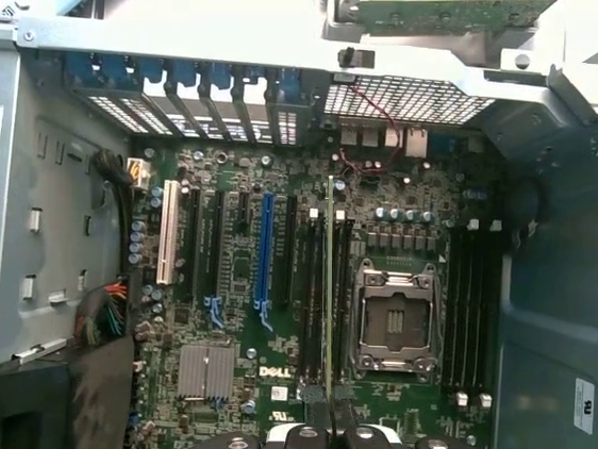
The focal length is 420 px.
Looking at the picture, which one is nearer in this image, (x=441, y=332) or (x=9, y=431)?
(x=9, y=431)

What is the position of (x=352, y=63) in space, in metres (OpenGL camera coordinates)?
(0.028, 0.084, -0.219)

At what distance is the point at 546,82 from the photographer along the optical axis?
0.24 meters

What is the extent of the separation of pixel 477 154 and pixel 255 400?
28.9cm

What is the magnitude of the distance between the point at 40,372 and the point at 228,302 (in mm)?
154

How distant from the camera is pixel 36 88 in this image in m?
0.23

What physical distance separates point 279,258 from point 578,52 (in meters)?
0.35

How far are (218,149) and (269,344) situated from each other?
0.17 m

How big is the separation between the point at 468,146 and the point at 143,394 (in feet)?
1.13

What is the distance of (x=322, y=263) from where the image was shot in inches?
14.09

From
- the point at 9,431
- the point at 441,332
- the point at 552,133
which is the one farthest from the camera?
the point at 441,332

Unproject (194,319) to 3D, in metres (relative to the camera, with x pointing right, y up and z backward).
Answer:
(-0.089, -0.081, -0.356)

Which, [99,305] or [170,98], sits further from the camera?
[99,305]

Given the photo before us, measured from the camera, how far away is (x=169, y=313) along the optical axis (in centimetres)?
35.6

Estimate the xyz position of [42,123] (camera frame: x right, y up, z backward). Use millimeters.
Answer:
(-147, 57, -242)

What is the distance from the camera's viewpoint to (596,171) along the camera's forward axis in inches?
9.81

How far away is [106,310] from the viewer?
313 millimetres

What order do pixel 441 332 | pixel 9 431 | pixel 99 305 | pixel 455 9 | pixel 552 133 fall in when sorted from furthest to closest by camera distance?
pixel 441 332, pixel 455 9, pixel 99 305, pixel 552 133, pixel 9 431

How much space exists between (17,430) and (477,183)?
0.37 metres

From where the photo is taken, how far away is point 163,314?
35.6cm

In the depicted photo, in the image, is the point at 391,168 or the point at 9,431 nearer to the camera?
the point at 9,431

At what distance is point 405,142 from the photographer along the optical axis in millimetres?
341

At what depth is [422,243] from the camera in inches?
14.19
